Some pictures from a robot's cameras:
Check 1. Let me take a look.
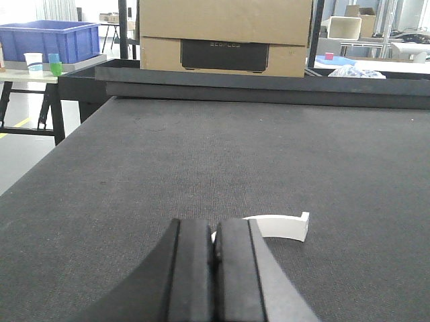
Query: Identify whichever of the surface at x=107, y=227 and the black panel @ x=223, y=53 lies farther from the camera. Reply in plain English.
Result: That would be the black panel @ x=223, y=53.
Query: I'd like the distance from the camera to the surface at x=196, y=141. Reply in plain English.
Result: I'd estimate 638 mm.
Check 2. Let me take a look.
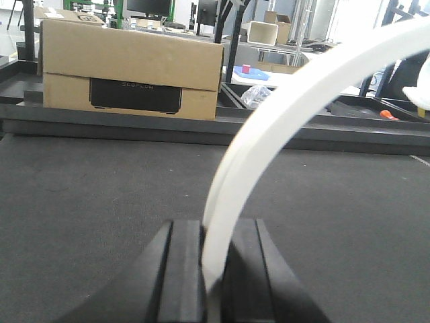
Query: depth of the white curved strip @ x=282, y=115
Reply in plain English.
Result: Around 83 mm.
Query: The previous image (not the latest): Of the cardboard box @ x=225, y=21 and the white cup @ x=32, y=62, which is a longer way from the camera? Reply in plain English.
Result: That's the white cup.
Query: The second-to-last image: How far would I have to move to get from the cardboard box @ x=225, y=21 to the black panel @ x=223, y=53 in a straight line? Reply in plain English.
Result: ~83 mm
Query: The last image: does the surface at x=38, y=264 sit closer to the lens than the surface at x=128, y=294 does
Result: no
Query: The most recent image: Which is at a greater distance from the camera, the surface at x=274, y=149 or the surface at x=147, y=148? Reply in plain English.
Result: the surface at x=147, y=148
